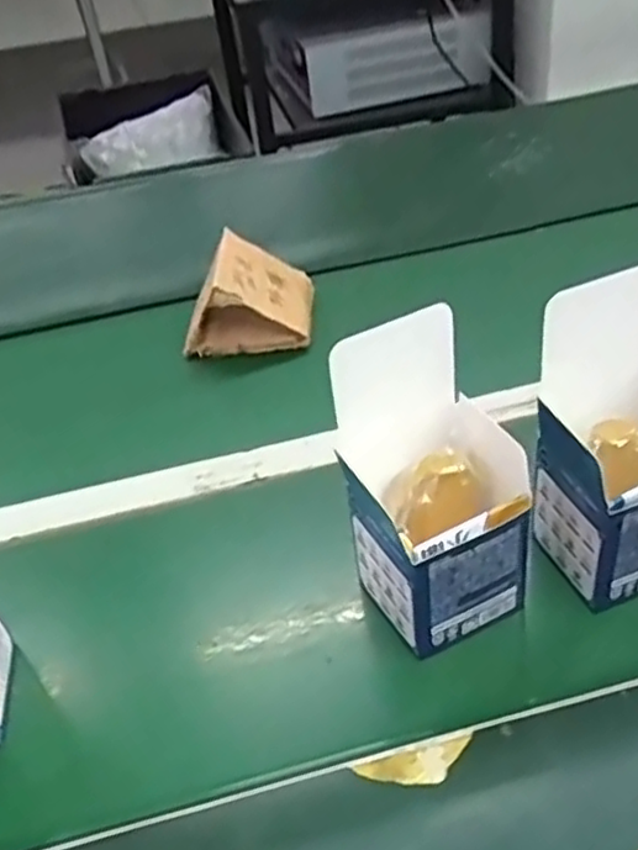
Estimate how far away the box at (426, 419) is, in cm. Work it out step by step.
Edge pixels: (406, 315), (464, 637)
Real size ≈ 19.2 cm
Apparent size = √((464 - 406)² + (637 - 315)²) = 327 px
Focal length ≈ 830 px
Depth = focal length · real size / apparent size = 830 · 19.2 / 327 = 48.7 cm
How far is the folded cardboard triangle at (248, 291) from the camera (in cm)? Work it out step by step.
Edge pixels: (190, 319), (312, 318)
Real size ≈ 11.2 cm
Apparent size = √((312 - 190)² + (319 - 318)²) = 122 px
Depth = focal length · real size / apparent size = 830 · 11.2 / 122 = 76.2 cm
